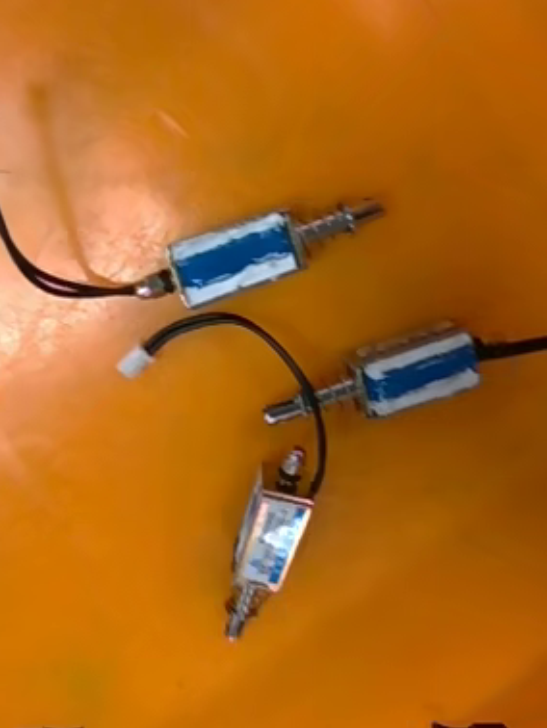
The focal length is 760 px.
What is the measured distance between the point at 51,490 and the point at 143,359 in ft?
0.15

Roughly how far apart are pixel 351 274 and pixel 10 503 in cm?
10.8

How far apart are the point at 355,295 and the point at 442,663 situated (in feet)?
0.37

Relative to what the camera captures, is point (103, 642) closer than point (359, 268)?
No

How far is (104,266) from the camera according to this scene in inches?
7.39

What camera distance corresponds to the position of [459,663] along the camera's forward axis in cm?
22.1

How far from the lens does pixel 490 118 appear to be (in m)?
0.19

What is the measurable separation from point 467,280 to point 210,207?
6.7 cm

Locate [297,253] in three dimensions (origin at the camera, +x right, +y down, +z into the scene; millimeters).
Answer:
(6, -25, 176)

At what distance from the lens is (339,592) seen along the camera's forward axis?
21.3cm

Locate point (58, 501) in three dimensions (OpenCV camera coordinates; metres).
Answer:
(-0.058, 0.037, 0.201)

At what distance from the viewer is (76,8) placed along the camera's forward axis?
17.4 cm

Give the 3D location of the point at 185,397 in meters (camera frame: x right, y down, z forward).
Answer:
(-0.023, 0.009, 0.196)

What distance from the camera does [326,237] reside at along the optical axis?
0.616ft

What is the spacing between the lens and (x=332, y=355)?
0.644ft

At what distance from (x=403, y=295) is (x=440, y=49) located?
0.193ft

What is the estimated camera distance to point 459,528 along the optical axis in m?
0.21

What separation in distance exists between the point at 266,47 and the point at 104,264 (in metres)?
0.06

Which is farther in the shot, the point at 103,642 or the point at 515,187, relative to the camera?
the point at 103,642

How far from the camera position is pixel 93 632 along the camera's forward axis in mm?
211

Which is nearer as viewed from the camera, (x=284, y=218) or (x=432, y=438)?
(x=284, y=218)
